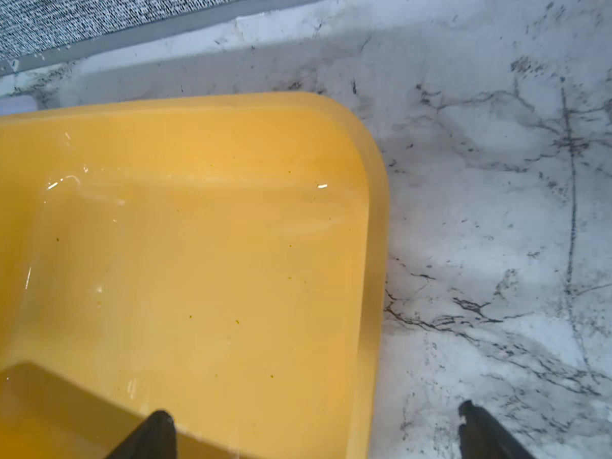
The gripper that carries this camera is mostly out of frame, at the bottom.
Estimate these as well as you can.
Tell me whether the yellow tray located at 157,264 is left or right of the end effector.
left
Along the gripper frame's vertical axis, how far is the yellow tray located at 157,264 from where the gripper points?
down: 4.1 centimetres
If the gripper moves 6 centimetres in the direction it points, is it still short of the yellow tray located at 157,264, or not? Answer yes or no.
yes
